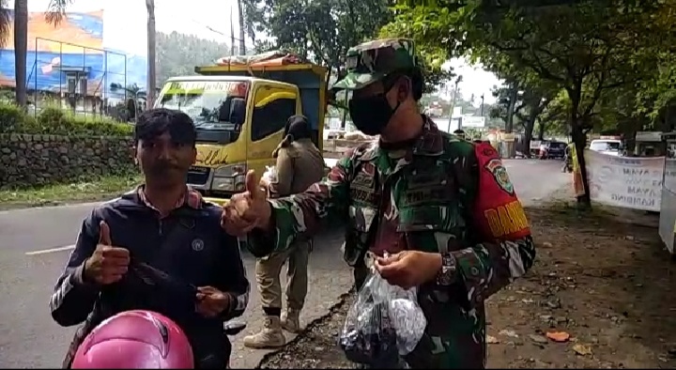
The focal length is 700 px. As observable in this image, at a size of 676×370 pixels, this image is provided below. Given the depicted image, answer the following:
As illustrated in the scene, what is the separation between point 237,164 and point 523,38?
5573 millimetres

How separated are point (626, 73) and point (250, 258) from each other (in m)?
9.33

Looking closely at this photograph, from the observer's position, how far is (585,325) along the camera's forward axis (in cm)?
579

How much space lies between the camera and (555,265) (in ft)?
27.5

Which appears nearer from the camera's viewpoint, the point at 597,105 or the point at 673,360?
the point at 673,360

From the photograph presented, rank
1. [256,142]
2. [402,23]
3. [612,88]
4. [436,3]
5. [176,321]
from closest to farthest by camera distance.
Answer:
[176,321]
[436,3]
[256,142]
[402,23]
[612,88]

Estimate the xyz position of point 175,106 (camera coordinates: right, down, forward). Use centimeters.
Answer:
(-203, -97, 870)

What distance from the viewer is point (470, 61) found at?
48.3ft

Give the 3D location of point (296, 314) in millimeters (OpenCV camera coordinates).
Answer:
(-318, 982, 5324)

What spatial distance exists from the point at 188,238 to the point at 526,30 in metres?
8.26

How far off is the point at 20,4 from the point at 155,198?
55.1 feet

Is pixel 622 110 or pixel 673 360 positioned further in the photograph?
pixel 622 110

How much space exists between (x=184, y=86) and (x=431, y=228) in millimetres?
7556

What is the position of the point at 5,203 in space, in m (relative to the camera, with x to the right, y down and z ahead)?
(-5.82, 0.32, 12.25)

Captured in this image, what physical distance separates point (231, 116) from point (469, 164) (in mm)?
6815

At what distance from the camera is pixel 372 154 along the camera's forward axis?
2045 millimetres

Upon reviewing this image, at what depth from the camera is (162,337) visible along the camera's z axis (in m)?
1.37

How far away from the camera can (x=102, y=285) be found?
6.12 feet

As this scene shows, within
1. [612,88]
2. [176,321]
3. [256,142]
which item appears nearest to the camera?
[176,321]

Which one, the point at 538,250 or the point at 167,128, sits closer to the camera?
the point at 167,128

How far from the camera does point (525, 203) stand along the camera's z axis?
15812mm

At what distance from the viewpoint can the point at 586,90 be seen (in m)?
17.2

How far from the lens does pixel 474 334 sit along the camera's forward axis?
76.0 inches
